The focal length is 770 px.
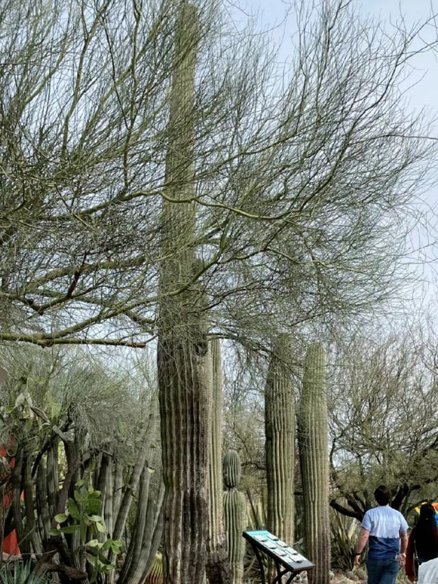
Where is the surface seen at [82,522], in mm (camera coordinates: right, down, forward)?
(-1628, 2742, 9188)

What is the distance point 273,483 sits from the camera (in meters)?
10.5

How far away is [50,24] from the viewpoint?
4469 mm

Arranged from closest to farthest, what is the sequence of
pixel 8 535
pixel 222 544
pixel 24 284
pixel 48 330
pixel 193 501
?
pixel 24 284 → pixel 48 330 → pixel 193 501 → pixel 222 544 → pixel 8 535

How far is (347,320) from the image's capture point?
6488mm

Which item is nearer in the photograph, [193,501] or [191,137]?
[191,137]

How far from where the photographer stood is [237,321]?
638cm

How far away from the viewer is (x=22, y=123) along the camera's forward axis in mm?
4281

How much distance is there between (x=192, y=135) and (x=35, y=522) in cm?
725

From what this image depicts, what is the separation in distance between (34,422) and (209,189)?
4.96 m

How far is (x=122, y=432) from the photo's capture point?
442 inches

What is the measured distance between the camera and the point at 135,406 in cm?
1241

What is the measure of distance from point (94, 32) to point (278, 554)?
4962 mm

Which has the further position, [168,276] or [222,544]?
[222,544]

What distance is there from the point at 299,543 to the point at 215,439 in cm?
785

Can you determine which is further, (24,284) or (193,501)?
(193,501)

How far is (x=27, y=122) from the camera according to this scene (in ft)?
14.1

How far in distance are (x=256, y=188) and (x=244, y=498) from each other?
7.26 metres

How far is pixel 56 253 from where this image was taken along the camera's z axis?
4867mm

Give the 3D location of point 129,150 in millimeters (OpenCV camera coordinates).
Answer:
(-528, -833, 4555)

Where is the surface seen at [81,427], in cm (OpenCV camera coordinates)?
(-186, 184, 1044)

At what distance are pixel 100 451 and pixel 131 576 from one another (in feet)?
5.82

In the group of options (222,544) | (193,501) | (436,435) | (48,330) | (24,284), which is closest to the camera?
(24,284)
